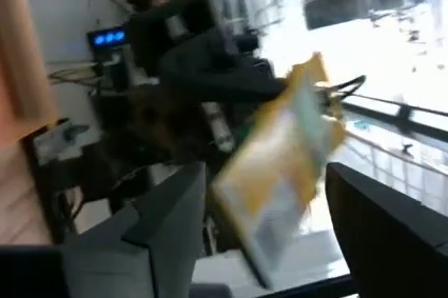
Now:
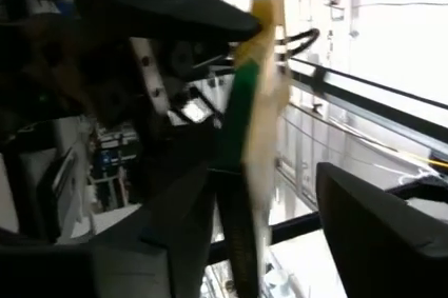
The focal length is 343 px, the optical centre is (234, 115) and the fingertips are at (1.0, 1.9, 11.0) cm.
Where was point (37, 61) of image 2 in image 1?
[138, 121]
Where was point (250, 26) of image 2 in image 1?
[274, 91]
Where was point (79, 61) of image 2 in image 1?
[168, 119]
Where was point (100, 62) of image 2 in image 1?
[181, 118]
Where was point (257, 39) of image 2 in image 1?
[279, 99]
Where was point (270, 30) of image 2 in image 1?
[294, 91]
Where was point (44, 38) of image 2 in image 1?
[143, 103]
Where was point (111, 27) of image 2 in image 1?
[185, 96]
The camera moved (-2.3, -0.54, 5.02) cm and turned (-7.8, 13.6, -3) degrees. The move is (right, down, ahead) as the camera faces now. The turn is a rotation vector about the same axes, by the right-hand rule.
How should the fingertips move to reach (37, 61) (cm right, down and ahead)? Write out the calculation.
Same point in image 1: (138, 121)
Lens distortion: small
Corrected for the turn = (138, 121) rotated by (7.8, -13.6, 3) degrees = (42, 64)
Disparity in x = 42 - 37 = 5 px, too small to triangulate
Depth by eye ≈ 24.7 cm
Right of the camera ≈ -14.4 cm
Down from the camera ≈ -4.0 cm
From the fingertips = (right, down, depth) - fingertips = (-14.4, -4.0, 24.7) - (1.0, 1.9, 11.0) = (-15.4, -5.9, 13.7) cm
If I closed now, would that point be between the fingertips? no
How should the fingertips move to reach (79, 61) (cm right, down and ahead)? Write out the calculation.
Same point in image 1: (168, 119)
Lens distortion: small
Corrected for the turn = (168, 119) rotated by (7.8, -13.6, 3) degrees = (78, 64)
Disparity in y = 64 - 61 = 3 px, too small to triangulate
Depth by eye ≈ 19.8 cm
Right of the camera = (x - centre x) · depth / focal length = (79 - 234) · 19.8 / 343 = -8.9 cm
Down from the camera = (y - centre y) · depth / focal length = (61 - 115) · 19.8 / 343 = -3.1 cm
From the fingertips = (right, down, depth) - fingertips = (-8.9, -3.1, 19.8) - (1.0, 1.9, 11.0) = (-9.9, -5.0, 8.8) cm
If I closed now, would that point be between the fingertips? no
